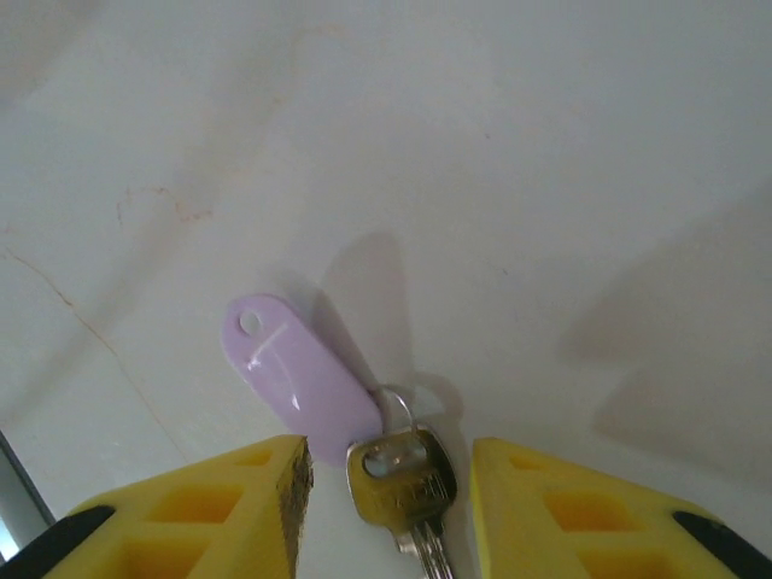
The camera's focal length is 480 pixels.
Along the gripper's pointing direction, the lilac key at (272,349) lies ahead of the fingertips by 34 mm.
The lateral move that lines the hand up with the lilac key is 31 mm to the left.
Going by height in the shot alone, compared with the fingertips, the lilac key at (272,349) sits higher.
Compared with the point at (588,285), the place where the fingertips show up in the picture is lower.
